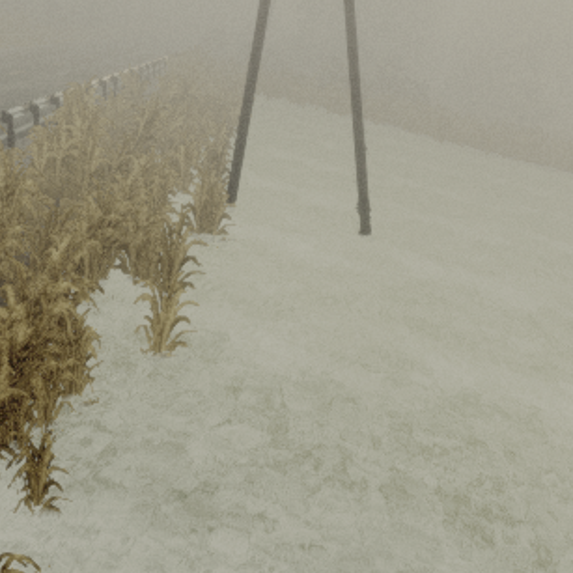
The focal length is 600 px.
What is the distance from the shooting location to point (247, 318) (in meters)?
11.2

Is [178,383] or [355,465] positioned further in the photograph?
[178,383]

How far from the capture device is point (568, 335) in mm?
13565

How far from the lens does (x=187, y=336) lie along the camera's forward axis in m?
10.1

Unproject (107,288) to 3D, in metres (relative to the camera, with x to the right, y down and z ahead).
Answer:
(-3.30, 0.06, 11.13)

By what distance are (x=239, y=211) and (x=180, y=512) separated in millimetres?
11955

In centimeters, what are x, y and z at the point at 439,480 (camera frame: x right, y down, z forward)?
(208, 264, 792)

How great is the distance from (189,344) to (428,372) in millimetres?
4278

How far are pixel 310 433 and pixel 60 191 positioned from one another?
866 centimetres

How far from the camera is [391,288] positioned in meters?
14.1

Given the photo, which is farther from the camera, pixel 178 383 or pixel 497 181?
pixel 497 181

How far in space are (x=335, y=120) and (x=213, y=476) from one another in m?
34.6

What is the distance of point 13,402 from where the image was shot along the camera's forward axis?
20.4 feet

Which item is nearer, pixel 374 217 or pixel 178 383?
pixel 178 383

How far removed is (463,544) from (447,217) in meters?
16.4

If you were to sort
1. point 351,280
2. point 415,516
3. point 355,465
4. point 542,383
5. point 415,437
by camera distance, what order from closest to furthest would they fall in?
point 415,516, point 355,465, point 415,437, point 542,383, point 351,280

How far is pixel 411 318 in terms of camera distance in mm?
12731

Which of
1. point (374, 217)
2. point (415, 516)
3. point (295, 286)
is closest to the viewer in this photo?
point (415, 516)

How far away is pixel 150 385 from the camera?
861 centimetres
